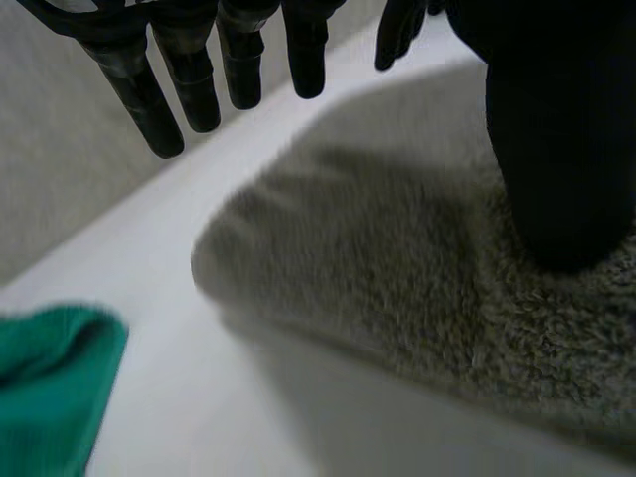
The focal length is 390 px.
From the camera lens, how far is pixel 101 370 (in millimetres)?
245

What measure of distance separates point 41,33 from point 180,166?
246 millimetres

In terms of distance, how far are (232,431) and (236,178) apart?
0.29m

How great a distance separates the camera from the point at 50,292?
1.402ft

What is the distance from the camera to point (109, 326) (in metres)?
0.27

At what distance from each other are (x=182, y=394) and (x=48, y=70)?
56.0 centimetres

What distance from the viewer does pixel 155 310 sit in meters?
0.28

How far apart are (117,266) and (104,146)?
307 mm

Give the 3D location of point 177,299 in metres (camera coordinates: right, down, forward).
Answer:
(-0.100, 0.041, 0.276)

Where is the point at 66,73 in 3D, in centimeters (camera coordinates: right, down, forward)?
(-36.2, -24.2, 55.3)

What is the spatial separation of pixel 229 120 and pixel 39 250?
0.37 meters

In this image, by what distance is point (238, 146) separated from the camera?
1.725 feet

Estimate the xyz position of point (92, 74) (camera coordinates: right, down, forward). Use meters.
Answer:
(-0.334, -0.248, 0.571)

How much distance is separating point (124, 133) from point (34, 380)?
0.46 m

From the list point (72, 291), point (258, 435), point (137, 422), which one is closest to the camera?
point (258, 435)

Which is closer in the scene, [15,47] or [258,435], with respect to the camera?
[258,435]

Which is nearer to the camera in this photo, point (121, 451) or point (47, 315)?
point (121, 451)

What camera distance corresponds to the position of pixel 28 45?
1.720 ft

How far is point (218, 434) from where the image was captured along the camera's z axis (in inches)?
6.78

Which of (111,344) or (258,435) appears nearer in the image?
(258,435)

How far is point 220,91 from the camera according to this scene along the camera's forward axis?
2.212ft

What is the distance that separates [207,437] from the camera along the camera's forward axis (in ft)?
0.57

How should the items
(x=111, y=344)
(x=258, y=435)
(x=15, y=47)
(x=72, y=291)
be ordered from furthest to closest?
(x=15, y=47)
(x=72, y=291)
(x=111, y=344)
(x=258, y=435)
